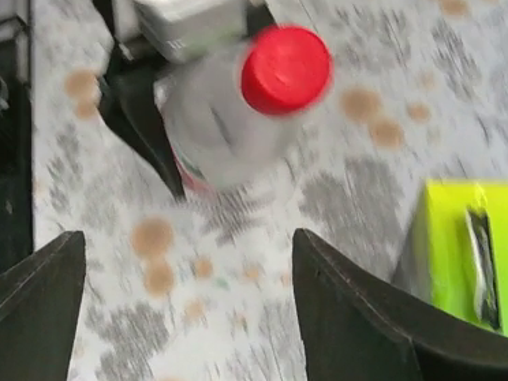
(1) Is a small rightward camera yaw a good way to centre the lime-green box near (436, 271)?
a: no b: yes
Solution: b: yes
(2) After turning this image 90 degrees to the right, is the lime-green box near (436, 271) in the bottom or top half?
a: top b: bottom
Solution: b: bottom
